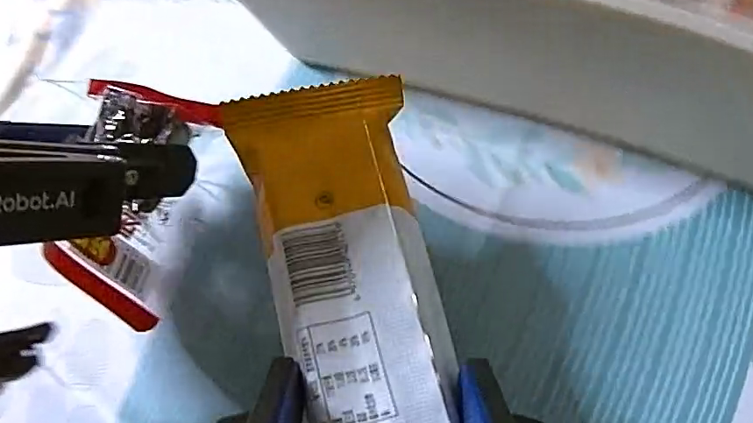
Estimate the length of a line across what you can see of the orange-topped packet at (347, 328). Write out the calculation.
True size ≈ 3.8 cm
Edge pixels: (283, 340), (443, 311)
Size in pixels = √((443 − 283)² + (340 − 311)²) = 163 px
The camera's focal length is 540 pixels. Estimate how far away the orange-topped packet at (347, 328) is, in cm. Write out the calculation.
Distance = focal length × true size ÷ size in pixels = 540 × 3.8 ÷ 163 = 12.6 cm
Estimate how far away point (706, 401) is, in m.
0.160
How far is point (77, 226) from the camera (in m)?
0.133
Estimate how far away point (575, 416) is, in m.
0.173
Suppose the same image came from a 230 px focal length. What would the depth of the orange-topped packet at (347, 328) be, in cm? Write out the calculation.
Distance = focal length × true size ÷ size in pixels = 230 × 3.8 ÷ 163 = 5.4 cm
